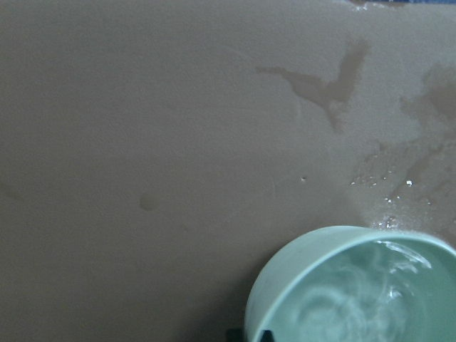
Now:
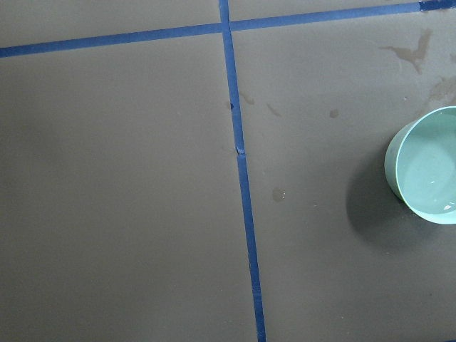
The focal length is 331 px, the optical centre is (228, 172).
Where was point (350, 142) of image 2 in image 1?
[182, 261]
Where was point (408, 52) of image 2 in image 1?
[317, 84]
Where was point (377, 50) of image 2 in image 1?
[251, 73]
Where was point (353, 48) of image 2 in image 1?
[199, 62]
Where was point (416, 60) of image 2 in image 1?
[332, 104]
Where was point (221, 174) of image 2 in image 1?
out of view
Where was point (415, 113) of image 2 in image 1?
[321, 210]
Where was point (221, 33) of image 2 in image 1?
out of view
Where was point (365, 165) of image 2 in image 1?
[211, 308]
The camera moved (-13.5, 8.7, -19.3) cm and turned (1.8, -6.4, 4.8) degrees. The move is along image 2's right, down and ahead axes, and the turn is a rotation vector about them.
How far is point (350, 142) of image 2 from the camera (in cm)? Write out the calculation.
In image 1: (182, 261)
Lens distortion: small
With the camera's turn undone = (182, 261) rotated by (-1.8, 6.4, -4.8) degrees = (227, 273)
Disparity in y = 273 - 142 = 131 px
Pixels from centre = 273 - 172 = 101 px
Depth = (focal length * move down - pixels from centre * move ahead) / disparity = (331 * 8.7 - 101 * (-19.3)) / 131 = (2879.7 - (-1949.3)) / 131 = 4829 / 131 = 36.9 cm
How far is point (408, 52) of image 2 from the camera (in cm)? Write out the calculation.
In image 1: (317, 84)
Lens distortion: small
With the camera's turn undone = (317, 84) rotated by (-1.8, 6.4, -4.8) degrees = (349, 83)
Disparity in x = 349 - 408 = -59 px
Pixels from centre = 349 - 228 = 121 px
Depth = (focal length * move right - pixels from centre * move ahead) / disparity = (331 * (-13.5) - 121 * (-19.3)) / (-59) = (-4468.5 - (-2335.3)) / (-59) = -2133.2 / (-59) = 36.2 cm
